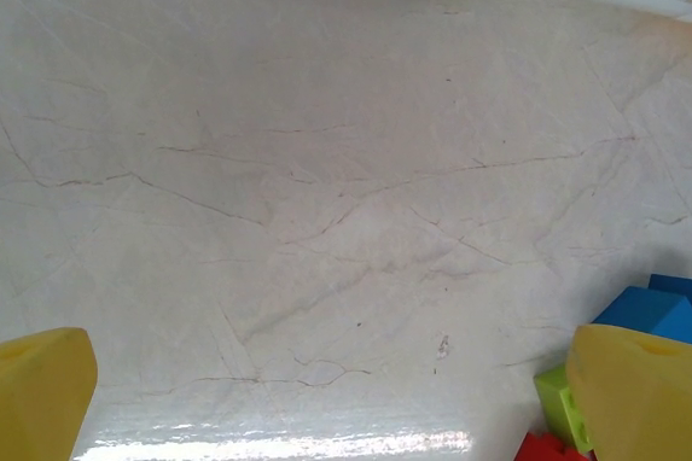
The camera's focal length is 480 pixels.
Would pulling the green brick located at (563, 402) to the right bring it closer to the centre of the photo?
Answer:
No.
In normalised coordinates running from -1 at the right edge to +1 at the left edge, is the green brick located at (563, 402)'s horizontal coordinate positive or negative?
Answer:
Negative.
